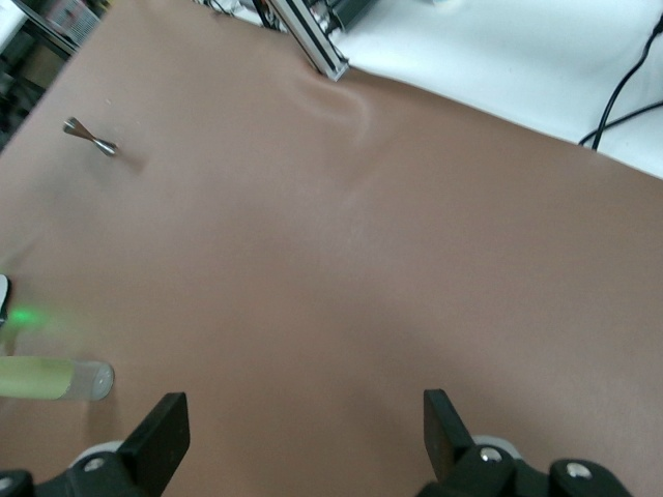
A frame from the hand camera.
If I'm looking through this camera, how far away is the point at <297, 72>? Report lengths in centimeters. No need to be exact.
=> 83 cm
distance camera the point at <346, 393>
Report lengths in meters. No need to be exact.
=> 0.56 m
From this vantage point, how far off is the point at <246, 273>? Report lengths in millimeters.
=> 719 mm
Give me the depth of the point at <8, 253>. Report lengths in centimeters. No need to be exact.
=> 118 cm
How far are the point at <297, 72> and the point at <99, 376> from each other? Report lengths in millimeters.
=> 722 mm
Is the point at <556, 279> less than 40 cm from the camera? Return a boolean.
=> false
